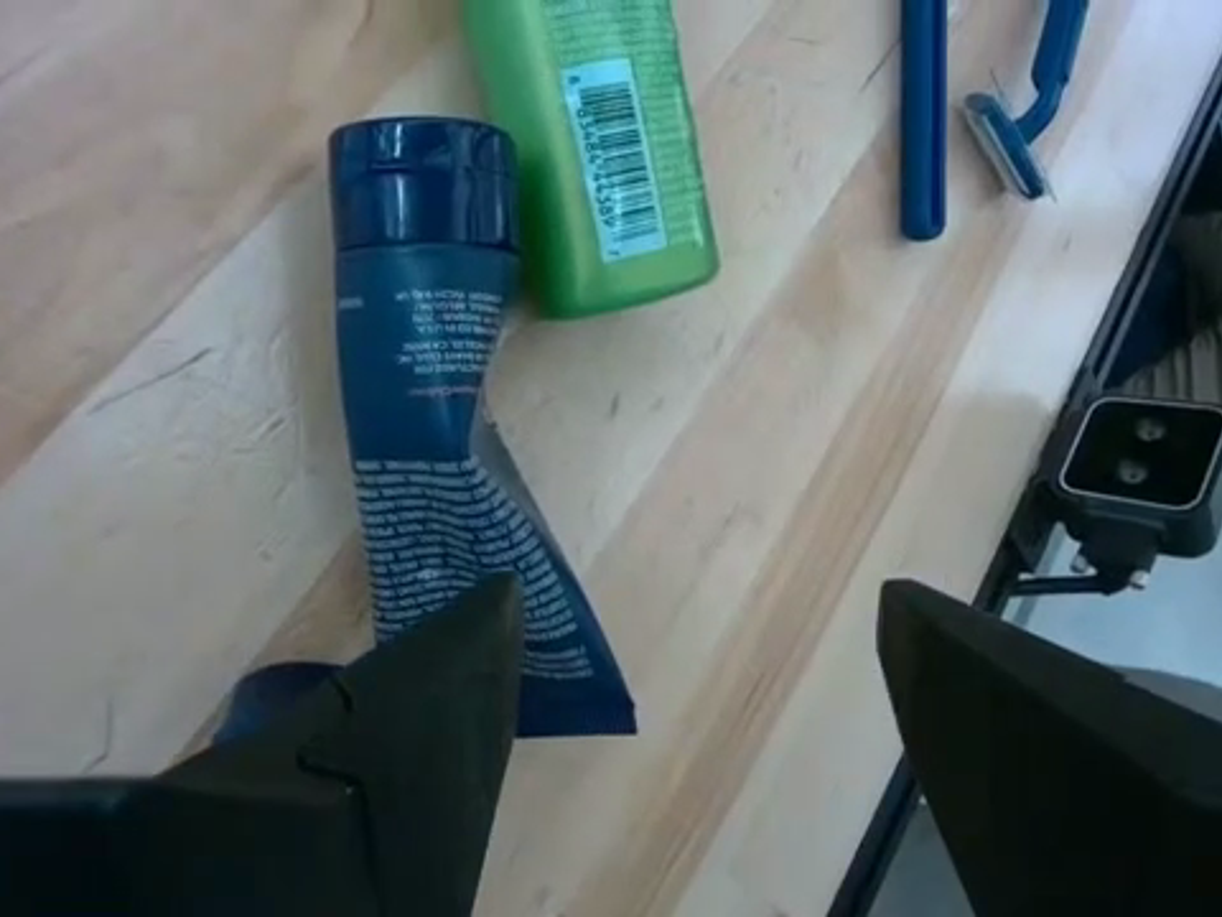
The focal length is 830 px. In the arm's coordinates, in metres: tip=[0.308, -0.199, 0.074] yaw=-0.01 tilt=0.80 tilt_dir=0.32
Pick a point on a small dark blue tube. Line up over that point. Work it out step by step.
Small dark blue tube: at (426, 169)
Going straight down, the gripper lands at: (568, 573)
Error right in the picture ≈ -0.020 m
Error up in the picture ≈ 0.060 m
Picture right, in the arm's axes = (cos(yaw), sin(yaw)) = (cos(-0.01), sin(-0.01)) = (1.000, -0.010)
Picture up, in the arm's axes = (-sin(yaw), cos(yaw)) = (0.010, 1.000)
Move = error right × picture right + error up × picture up = -0.020 × (1.000, -0.010) + 0.060 × (0.010, 1.000) = (-0.019, 0.060) m
Goal = tip + move = (0.308, -0.199) + (-0.019, 0.060) = (0.289, -0.139) m
Distance to move = √((-0.019)² + 0.060²) = 0.063 m
Lined up to begin with (within 0.02 m)? 0.063 ≥ 0.02, so no
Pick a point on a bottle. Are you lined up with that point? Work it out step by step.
Bottle: at (579, 62)
Going straight down, the gripper lands at: (568, 573)
Error right in the picture ≈ 0.007 m
Error up in the picture ≈ 0.080 m
Picture right, in the arm's axes = (cos(yaw), sin(yaw)) = (cos(-0.01), sin(-0.01)) = (1.000, -0.010)
Picture up, in the arm's axes = (-sin(yaw), cos(yaw)) = (0.010, 1.000)
Move = error right × picture right + error up × picture up = 0.007 × (1.000, -0.010) + 0.080 × (0.010, 1.000) = (0.008, 0.080) m
Goal = tip + move = (0.308, -0.199) + (0.008, 0.080) = (0.316, -0.119) m
Distance to move = √(0.008² + 0.080²) = 0.080 m
Lined up (within 0.02 m)? 0.080 ≥ 0.02, so no
